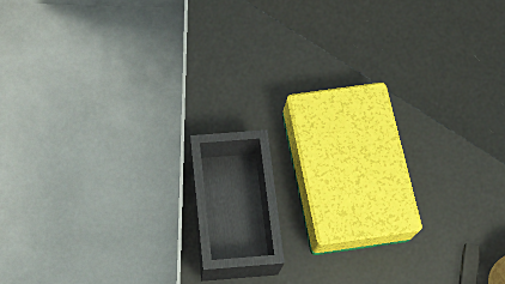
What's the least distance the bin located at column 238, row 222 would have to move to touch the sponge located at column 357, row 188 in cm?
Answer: 1.8
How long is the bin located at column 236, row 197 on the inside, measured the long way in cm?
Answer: 7.8
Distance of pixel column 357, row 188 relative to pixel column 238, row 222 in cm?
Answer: 8.1
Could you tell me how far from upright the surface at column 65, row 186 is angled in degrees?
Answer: 90
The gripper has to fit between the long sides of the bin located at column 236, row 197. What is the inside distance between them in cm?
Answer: 3.9
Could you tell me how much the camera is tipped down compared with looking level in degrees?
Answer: 68
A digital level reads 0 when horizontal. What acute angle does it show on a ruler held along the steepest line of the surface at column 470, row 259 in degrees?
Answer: 1
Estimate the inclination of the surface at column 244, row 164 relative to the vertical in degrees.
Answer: 90
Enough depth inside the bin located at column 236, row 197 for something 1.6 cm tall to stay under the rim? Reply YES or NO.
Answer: YES
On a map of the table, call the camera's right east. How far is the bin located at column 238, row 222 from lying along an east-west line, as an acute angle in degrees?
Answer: 83
